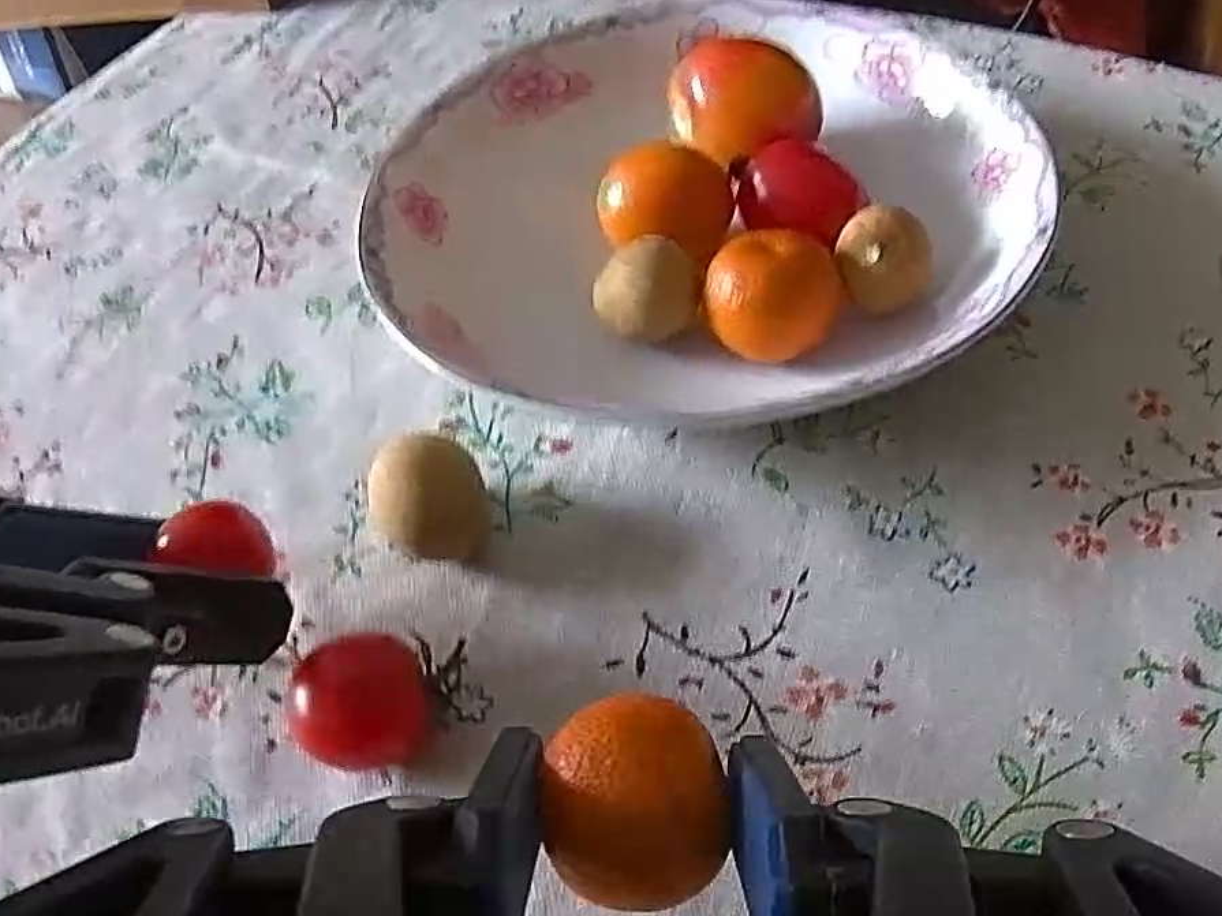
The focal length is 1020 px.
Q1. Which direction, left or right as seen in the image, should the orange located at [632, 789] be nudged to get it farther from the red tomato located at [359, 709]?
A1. Right.

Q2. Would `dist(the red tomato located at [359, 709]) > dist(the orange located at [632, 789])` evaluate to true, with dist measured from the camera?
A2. Yes.

